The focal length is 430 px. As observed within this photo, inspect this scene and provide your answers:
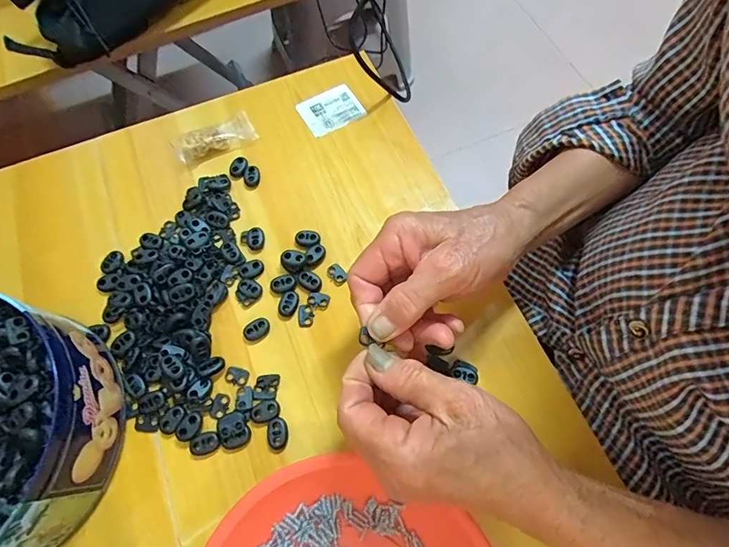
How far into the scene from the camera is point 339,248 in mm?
376

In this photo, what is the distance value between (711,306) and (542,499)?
145mm

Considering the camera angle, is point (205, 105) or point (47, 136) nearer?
point (205, 105)

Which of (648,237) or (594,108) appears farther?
(594,108)

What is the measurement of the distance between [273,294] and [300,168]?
0.429ft

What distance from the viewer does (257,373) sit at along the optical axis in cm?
33.6

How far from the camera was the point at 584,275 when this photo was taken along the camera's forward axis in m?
0.328

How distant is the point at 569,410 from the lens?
13.33 inches

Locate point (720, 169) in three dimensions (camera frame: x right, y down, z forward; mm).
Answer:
(225, -66, 276)

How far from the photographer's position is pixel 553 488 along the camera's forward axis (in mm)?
218

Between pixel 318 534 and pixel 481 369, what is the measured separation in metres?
0.165

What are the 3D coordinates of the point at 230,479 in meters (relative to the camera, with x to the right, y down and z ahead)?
(-0.097, 0.149, 0.312)

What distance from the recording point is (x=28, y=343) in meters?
0.279

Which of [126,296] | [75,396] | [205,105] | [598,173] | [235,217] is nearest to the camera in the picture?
[75,396]

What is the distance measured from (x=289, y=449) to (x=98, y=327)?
18.6cm

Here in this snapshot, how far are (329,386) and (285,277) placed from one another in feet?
0.320

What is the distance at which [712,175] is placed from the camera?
0.279 meters

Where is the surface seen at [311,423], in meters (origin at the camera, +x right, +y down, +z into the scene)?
(-0.040, 0.111, 0.322)

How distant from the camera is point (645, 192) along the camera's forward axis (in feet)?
1.047

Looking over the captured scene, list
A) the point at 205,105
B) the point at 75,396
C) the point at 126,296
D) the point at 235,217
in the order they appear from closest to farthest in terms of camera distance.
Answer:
the point at 75,396 → the point at 126,296 → the point at 235,217 → the point at 205,105

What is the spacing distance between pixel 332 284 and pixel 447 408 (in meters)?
0.166

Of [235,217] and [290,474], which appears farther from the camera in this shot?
[235,217]

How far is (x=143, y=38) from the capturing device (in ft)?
1.613
